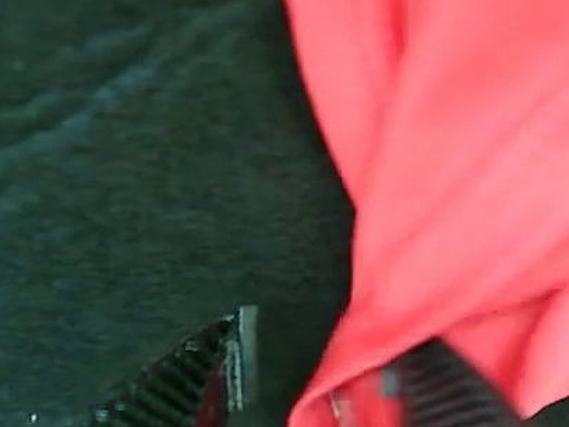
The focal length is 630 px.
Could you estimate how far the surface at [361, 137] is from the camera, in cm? Estimated at 11.3 cm.
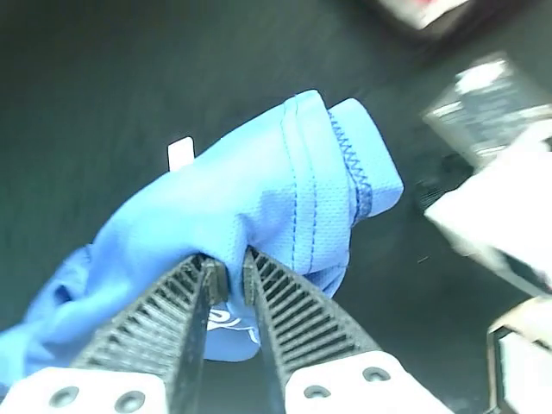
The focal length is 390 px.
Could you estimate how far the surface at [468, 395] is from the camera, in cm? Estimated at 28.7 cm.
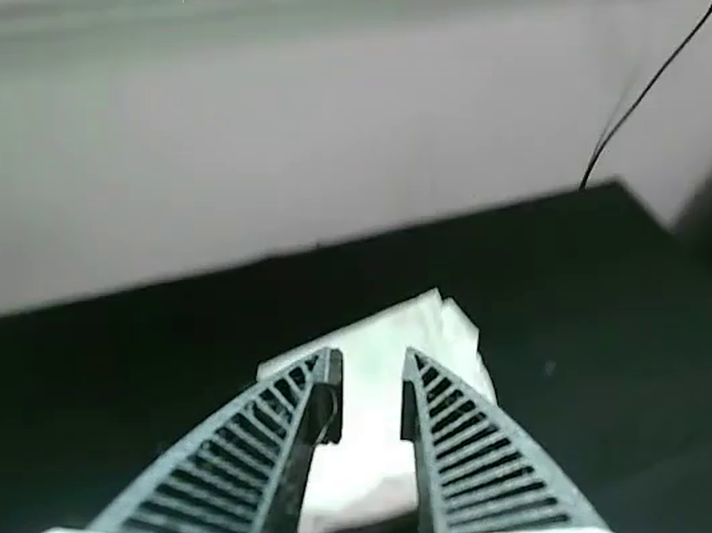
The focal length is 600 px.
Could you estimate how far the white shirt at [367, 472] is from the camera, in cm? Estimated at 42.0 cm.
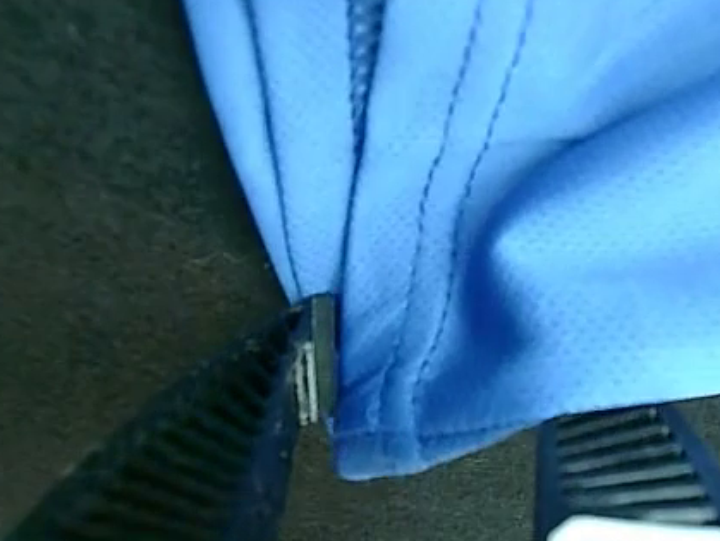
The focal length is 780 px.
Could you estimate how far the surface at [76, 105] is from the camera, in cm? Estimated at 12.2 cm.
